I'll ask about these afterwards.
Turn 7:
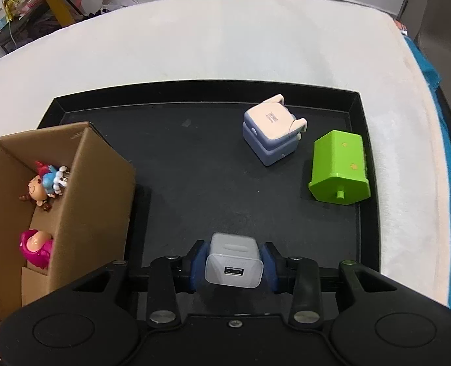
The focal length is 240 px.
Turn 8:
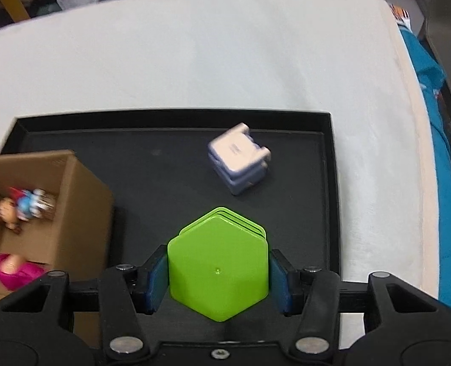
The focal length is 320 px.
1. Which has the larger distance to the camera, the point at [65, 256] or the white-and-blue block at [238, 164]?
The white-and-blue block at [238, 164]
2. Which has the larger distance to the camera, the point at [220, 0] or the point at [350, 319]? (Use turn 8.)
The point at [220, 0]
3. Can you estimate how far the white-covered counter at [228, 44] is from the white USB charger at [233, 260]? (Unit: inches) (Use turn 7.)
Roughly 12.2 inches
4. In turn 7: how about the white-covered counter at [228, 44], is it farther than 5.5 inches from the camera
Yep
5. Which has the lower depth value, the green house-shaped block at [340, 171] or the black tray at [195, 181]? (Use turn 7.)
The green house-shaped block
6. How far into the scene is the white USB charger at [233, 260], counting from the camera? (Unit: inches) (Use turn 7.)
Roughly 5.1 inches
